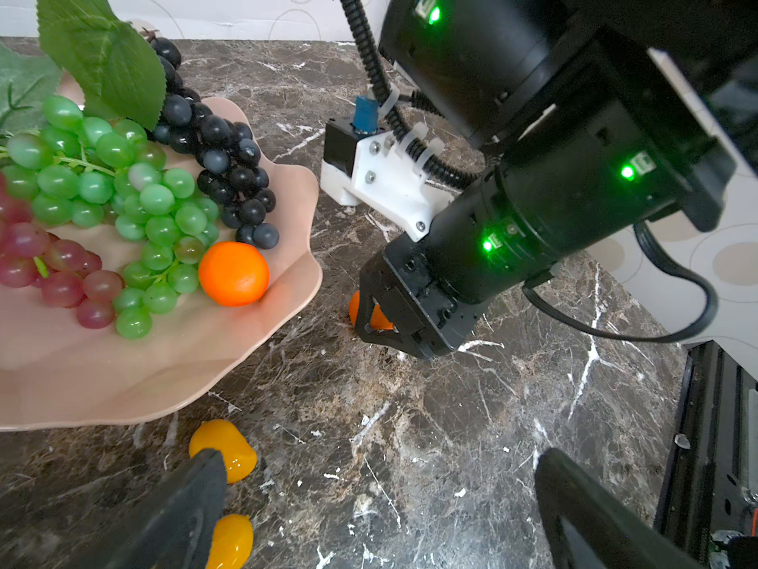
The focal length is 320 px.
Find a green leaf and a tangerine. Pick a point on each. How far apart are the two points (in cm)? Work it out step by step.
Green leaf: pixel (95, 44), depth ~ 19.3 cm
Tangerine: pixel (232, 267), depth ~ 21.0 cm
Gap in the image plane ~ 14.6 cm
Depth gap = 21.0 - 19.3 = 1.7 cm
Distance = sqrt(gap in the image plane**2 + depth gap**2) = sqrt(14.6**2 + 1.7**2) = 14.7 cm
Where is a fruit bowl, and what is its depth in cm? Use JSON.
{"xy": [19, 370], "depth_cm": 16.5}
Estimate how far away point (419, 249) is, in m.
0.185
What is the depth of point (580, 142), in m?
0.117
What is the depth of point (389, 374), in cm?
26.7
